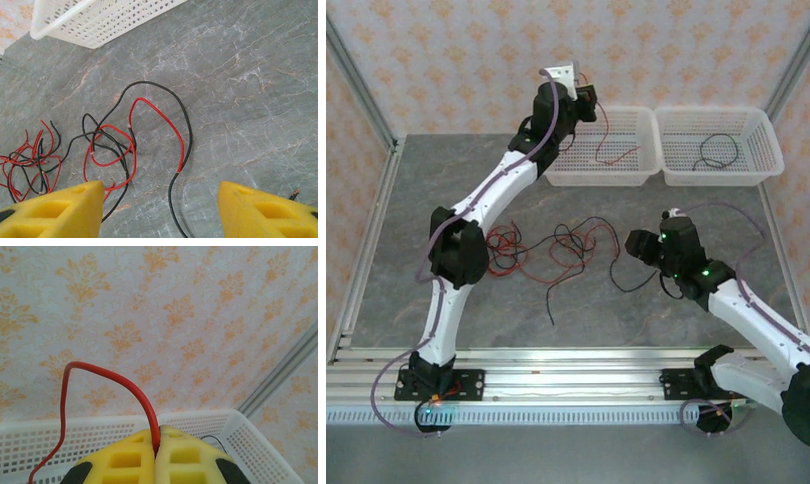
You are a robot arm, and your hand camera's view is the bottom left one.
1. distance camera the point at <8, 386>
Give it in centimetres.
26.1 cm
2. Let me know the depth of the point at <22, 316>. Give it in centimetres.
21.6 cm
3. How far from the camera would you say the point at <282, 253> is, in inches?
12.3 in
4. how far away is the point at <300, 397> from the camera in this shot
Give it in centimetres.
53.1 cm
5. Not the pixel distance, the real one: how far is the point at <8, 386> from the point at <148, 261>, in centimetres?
24.6 cm
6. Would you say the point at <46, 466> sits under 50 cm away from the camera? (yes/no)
Yes
